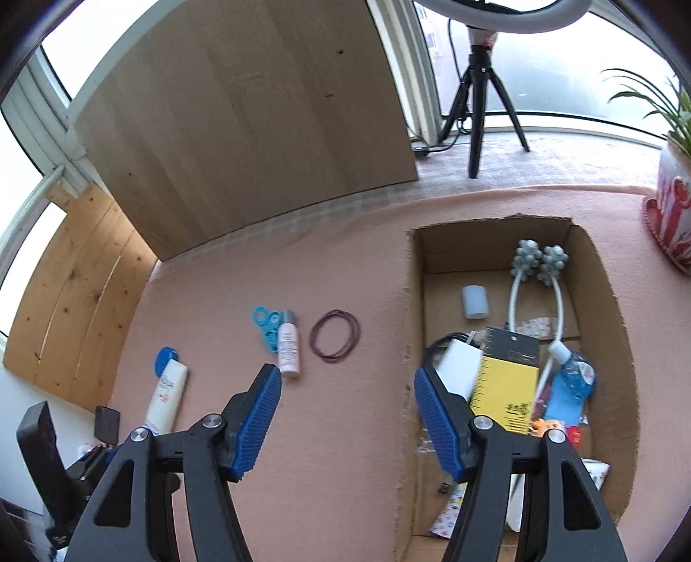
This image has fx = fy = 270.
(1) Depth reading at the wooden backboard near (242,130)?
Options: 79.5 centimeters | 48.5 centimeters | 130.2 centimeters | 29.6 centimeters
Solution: 29.6 centimeters
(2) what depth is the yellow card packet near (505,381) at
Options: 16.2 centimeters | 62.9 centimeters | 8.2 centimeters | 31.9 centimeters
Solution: 16.2 centimeters
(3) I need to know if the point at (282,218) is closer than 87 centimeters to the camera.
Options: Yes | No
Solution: Yes
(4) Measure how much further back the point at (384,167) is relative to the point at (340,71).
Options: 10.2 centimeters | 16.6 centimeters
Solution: 10.2 centimeters
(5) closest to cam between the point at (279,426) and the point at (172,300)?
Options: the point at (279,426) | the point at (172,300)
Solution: the point at (279,426)
